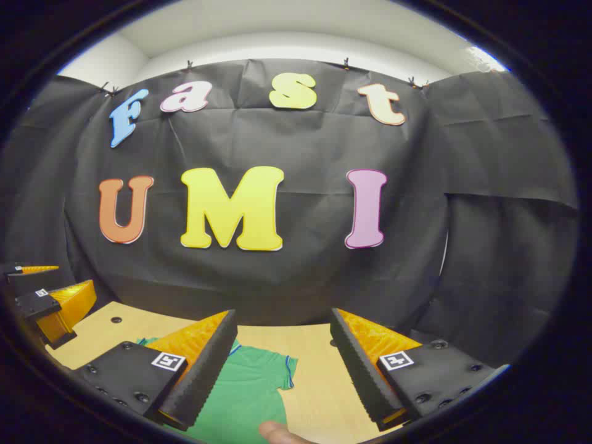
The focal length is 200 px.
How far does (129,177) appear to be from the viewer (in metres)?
0.546

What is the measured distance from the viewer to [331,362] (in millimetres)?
453

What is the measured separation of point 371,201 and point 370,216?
2.35 inches

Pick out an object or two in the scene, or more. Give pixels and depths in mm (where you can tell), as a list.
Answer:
- bare table [318, 370]: 418 mm
- shirt [247, 394]

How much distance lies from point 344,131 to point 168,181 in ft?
2.219

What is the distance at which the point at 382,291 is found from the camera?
2.313ft

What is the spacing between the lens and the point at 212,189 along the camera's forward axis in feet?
2.001

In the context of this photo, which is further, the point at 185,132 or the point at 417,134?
the point at 417,134

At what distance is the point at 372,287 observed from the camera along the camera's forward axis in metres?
0.698

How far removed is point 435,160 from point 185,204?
1.032 meters

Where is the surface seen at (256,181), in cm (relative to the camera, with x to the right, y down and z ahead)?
(-12.9, -15.1, 63.0)

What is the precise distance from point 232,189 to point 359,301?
2.200 ft

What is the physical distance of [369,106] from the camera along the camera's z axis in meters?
0.671

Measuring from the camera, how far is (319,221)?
2.147ft

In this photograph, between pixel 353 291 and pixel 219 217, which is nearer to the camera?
pixel 219 217

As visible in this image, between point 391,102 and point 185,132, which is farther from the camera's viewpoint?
point 391,102

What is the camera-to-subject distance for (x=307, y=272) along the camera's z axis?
657mm

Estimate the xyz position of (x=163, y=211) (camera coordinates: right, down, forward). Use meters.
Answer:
(-0.455, -0.046, 0.577)
